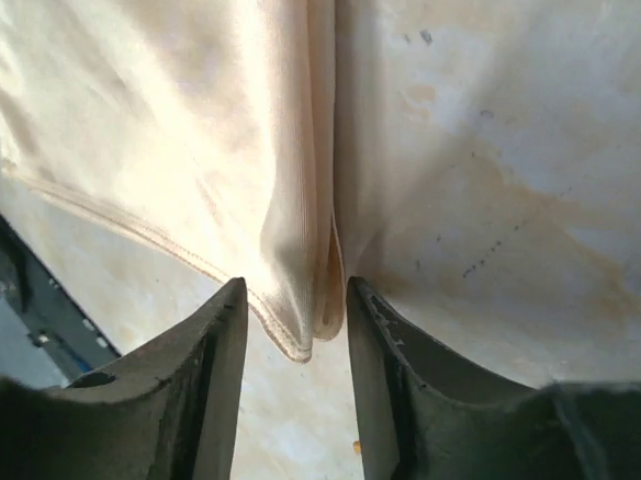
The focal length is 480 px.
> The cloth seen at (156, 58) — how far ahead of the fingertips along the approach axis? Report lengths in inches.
Estimated 2.7 inches.
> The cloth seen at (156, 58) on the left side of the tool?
yes
